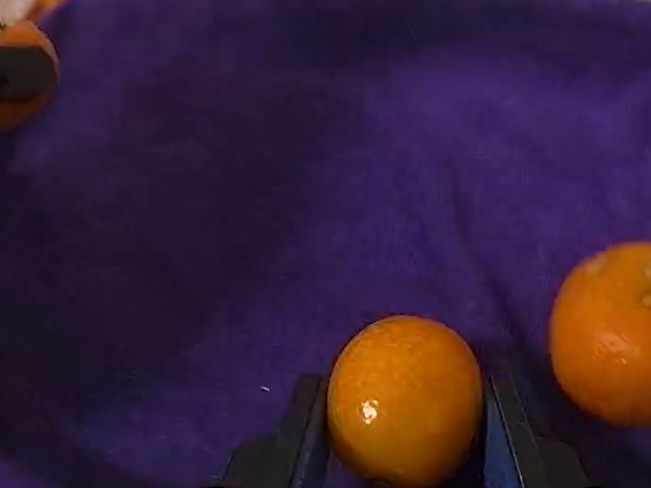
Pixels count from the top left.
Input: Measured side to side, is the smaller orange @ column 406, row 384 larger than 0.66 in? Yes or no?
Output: Yes
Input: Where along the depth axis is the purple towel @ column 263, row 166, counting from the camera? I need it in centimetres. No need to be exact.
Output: 19 cm
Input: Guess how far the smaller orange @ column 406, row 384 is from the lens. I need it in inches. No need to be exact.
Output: 4 in
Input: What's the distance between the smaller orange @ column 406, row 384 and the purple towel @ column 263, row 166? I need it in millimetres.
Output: 113 mm
